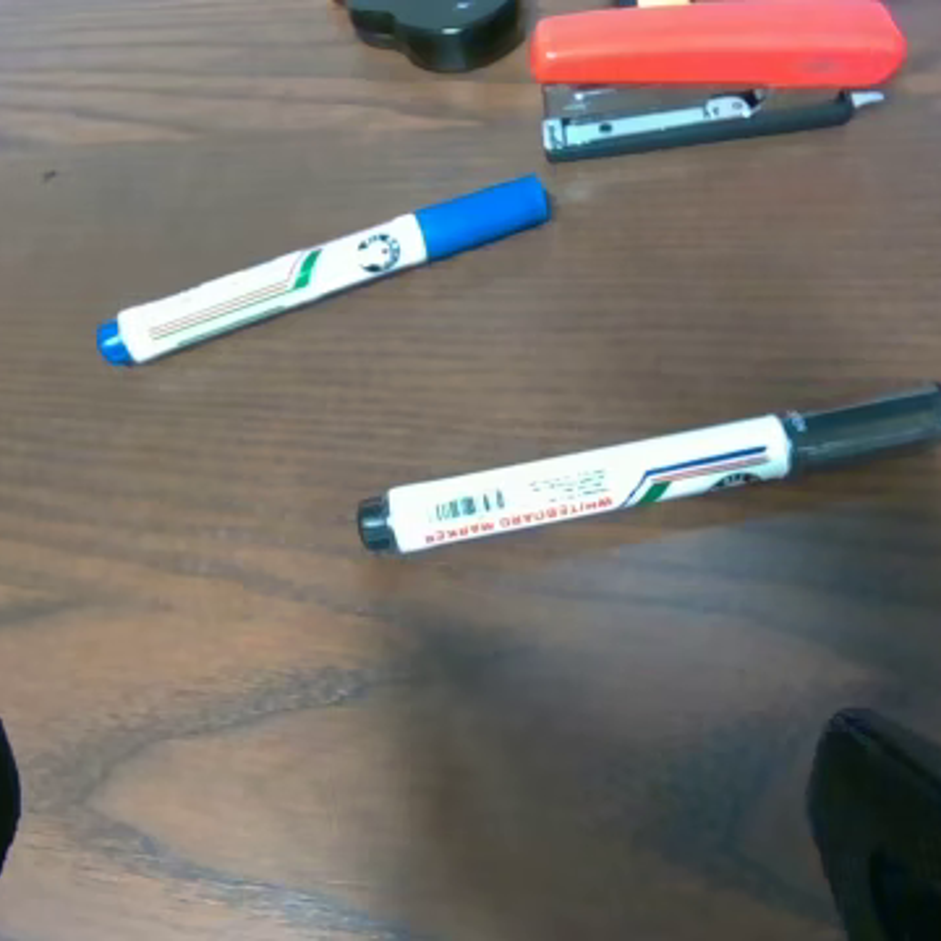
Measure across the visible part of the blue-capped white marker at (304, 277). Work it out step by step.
Actual span ≈ 13.9 cm
Edge pixels: (99, 348), (547, 194)
Span in the image = √((547 − 99)² + (348 − 194)²) = 474 px
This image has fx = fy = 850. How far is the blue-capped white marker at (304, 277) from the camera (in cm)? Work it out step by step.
Distance from the camera = focal length × actual span ÷ span in the image = 850 × 13.9 ÷ 474 = 24.9 cm
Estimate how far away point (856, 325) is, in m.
0.221
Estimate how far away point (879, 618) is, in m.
0.183
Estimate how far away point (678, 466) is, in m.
0.193
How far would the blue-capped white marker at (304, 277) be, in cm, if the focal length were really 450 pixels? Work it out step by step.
Distance from the camera = focal length × actual span ÷ span in the image = 450 × 13.9 ÷ 474 = 13.2 cm
